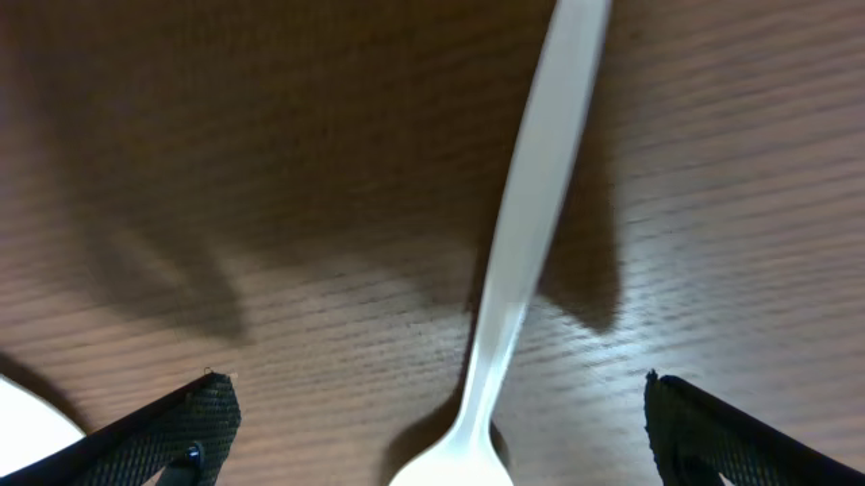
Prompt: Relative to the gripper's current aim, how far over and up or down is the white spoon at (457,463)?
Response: right by 7 mm, down by 33 mm

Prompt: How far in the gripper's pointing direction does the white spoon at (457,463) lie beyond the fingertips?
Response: 9 mm

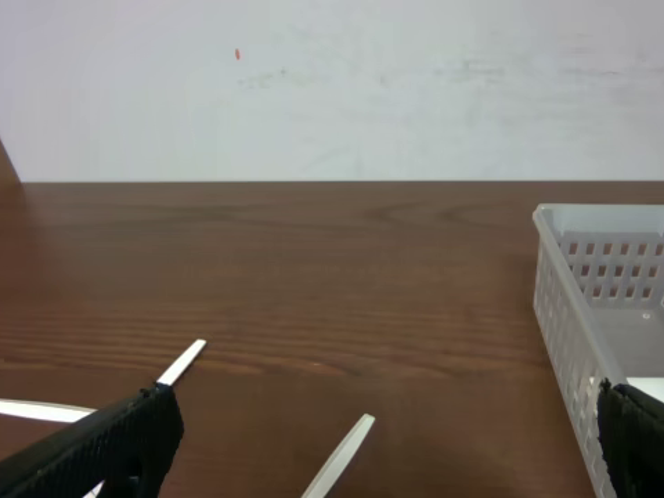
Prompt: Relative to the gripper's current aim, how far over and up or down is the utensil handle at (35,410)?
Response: left by 238 mm, down by 159 mm

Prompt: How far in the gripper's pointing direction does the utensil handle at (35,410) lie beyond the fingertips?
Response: 153 mm

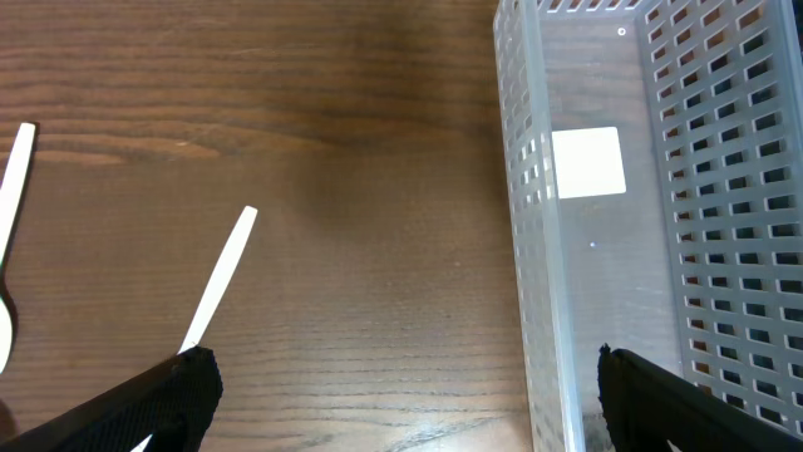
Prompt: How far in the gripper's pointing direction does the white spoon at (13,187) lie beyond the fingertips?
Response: 168 mm

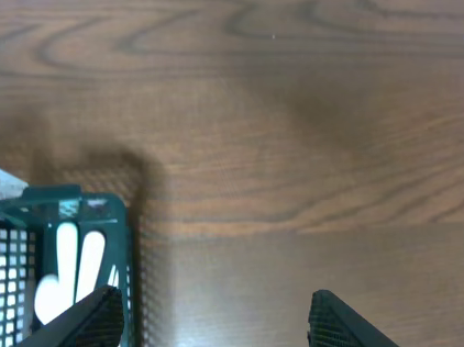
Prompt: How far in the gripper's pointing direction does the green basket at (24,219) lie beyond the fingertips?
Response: 233 mm

